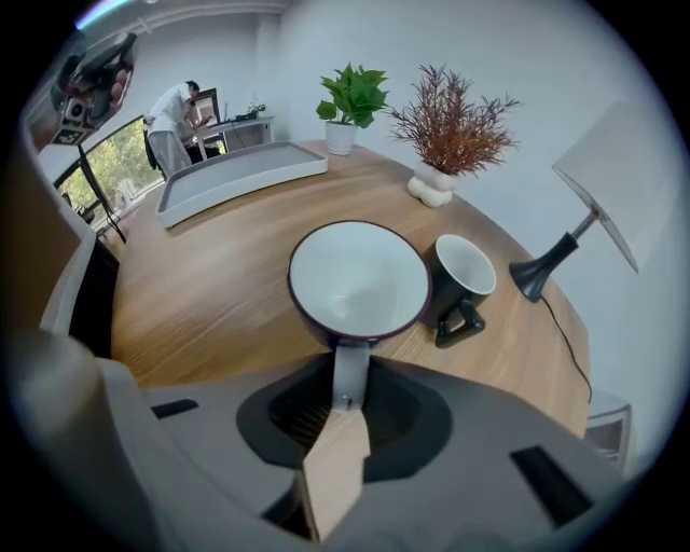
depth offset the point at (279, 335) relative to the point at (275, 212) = -10.4 cm.
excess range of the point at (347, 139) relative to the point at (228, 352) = 29.3 cm.
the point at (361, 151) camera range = 52.1 cm.
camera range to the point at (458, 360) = 14.2 cm.
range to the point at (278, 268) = 18.4 cm.
